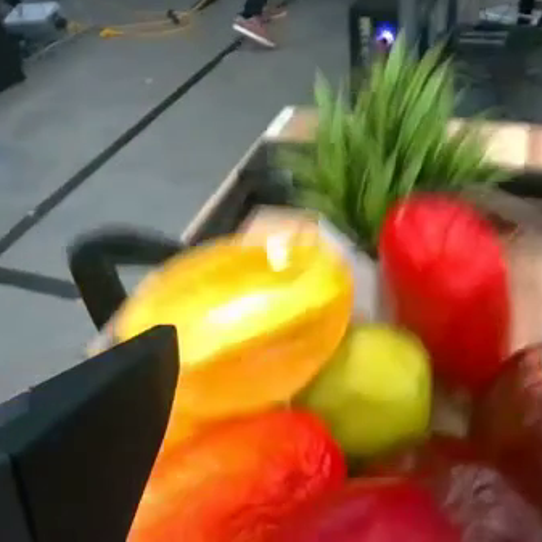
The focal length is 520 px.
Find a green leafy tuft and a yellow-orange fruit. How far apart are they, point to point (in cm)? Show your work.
Green leafy tuft: at (391, 132), depth ≈ 26.1 cm
Yellow-orange fruit: at (238, 317), depth ≈ 19.1 cm
Difference across the image ≈ 10.7 cm
Depth difference = 26.1 − 19.1 = 7.0 cm
Distance = √(difference across the image² + depth difference²) = √(10.7² + 7.0²) = 12.8 cm
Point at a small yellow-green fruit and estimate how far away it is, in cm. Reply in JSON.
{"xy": [365, 390], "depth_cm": 22.4}
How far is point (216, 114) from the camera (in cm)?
250.0
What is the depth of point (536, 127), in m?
0.515
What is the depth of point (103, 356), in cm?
8.9
